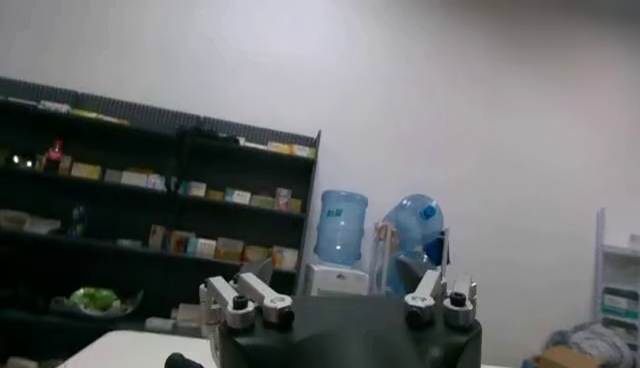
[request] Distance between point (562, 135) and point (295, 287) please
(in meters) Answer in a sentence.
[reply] Point (562, 135) and point (295, 287) are 2.20 meters apart.
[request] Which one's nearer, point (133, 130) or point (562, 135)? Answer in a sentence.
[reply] In this photo, of point (133, 130) and point (562, 135), the one closer to the camera is point (133, 130).
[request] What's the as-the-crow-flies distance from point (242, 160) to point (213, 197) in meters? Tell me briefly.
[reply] Straight-line distance, point (242, 160) to point (213, 197): 0.28 meters.
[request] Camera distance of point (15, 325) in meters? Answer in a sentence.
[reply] The distance between the camera and point (15, 325) comes out to 1.47 meters.
